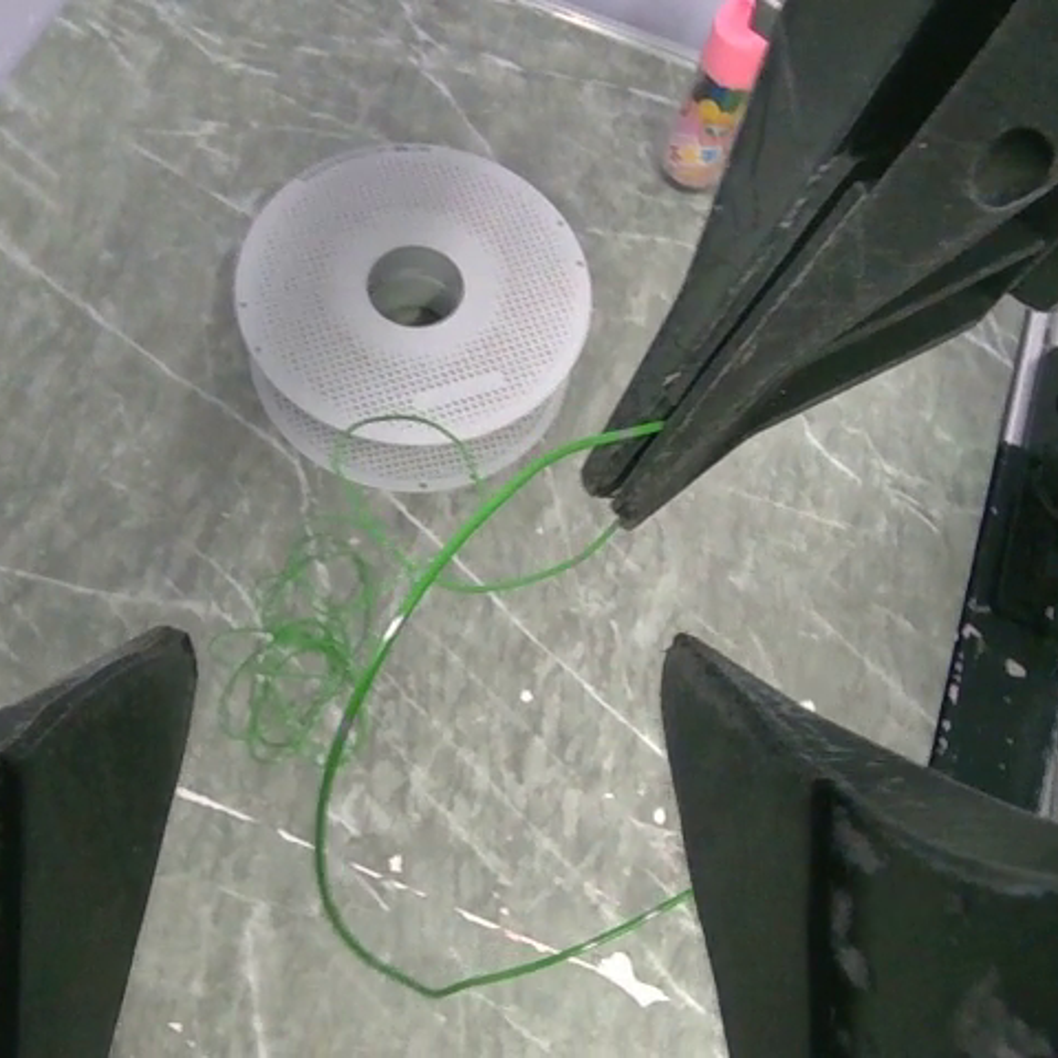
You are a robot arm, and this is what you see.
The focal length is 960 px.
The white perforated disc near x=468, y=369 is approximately 7.8in in width.
